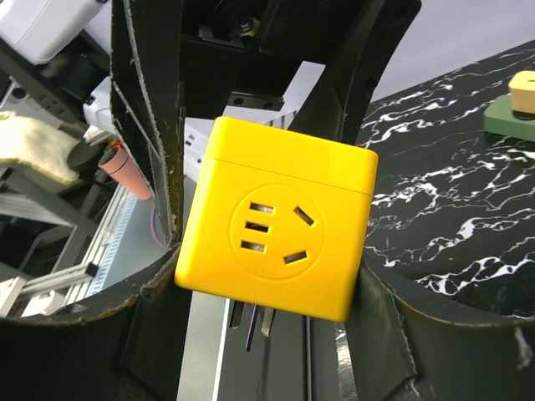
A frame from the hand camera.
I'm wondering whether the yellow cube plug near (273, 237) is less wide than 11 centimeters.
yes
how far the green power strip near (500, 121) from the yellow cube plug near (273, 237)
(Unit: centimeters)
46.6 centimeters
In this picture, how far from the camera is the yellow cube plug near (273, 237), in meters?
0.102 meters
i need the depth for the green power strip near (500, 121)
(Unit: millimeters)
432 millimeters
